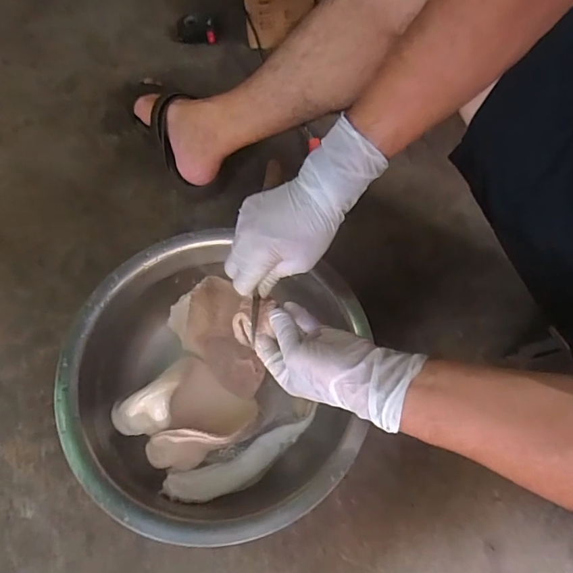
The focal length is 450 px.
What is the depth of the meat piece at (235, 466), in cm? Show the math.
Endpoints: (161, 491), (314, 417)
Actual size ≈ 18.6 cm
Apparent size = sqrt((314 - 161)^2 + (491 - 417)^2) = 170 px
Distance = focal length * actual size / apparent size = 450 * 18.6 / 170 = 49.2 cm
